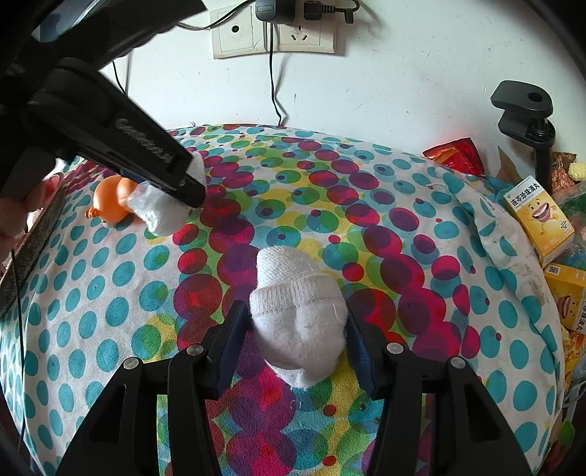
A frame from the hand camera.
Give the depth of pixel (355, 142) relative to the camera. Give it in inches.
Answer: Pixel (355, 142) sits about 10 in away.
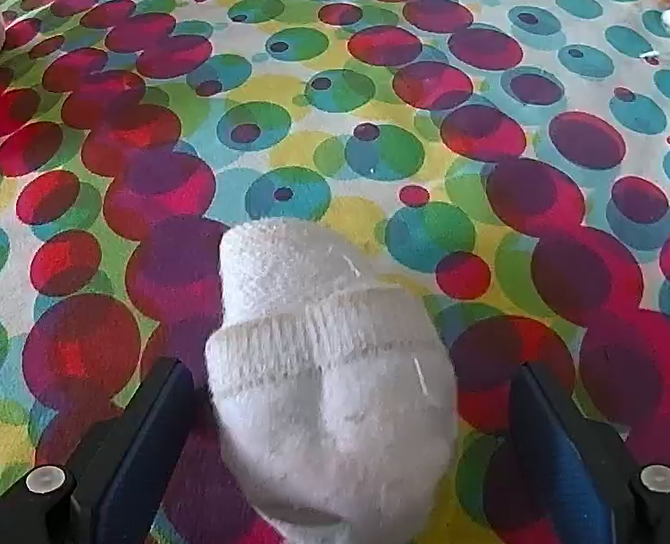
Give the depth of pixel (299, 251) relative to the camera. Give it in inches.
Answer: Pixel (299, 251) sits about 4 in away.
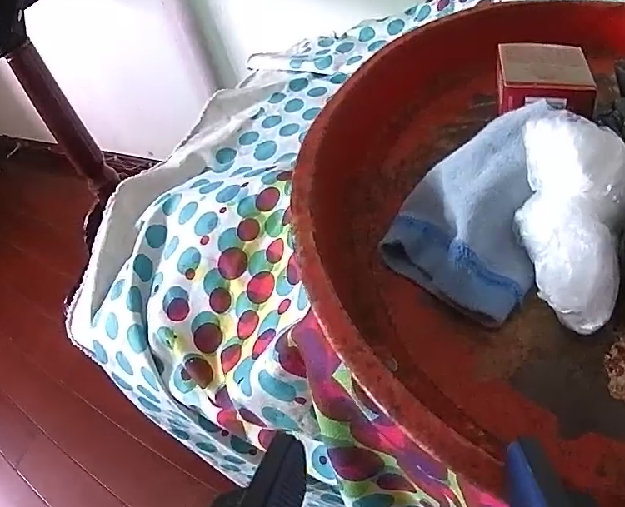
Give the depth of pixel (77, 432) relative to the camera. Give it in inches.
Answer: Pixel (77, 432) sits about 37 in away.
